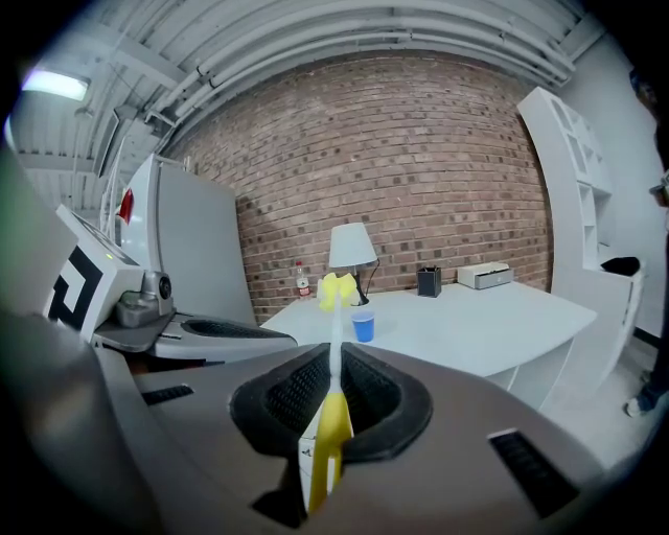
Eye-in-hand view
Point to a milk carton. Not in the image
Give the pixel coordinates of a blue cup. (363, 326)
